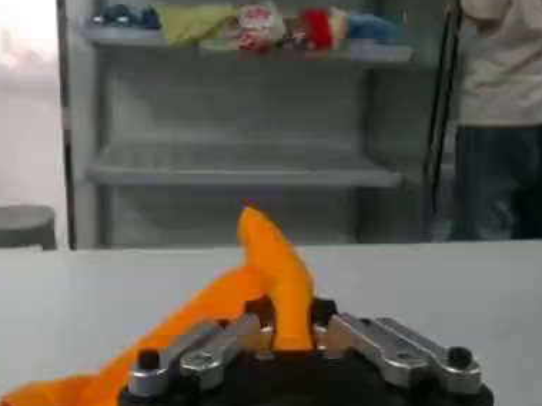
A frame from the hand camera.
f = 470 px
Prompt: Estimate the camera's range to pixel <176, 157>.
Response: 143.1 cm

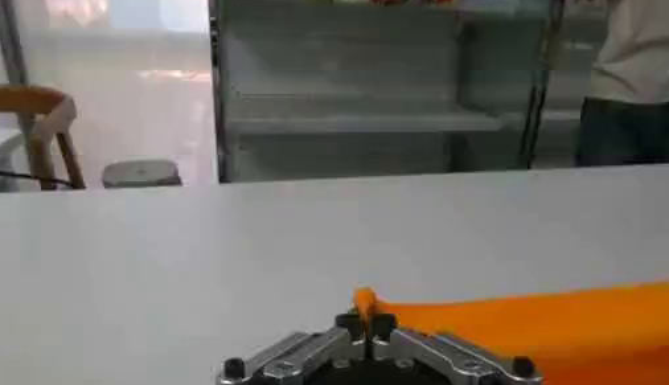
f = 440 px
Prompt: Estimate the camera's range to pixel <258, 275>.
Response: 37.8 cm

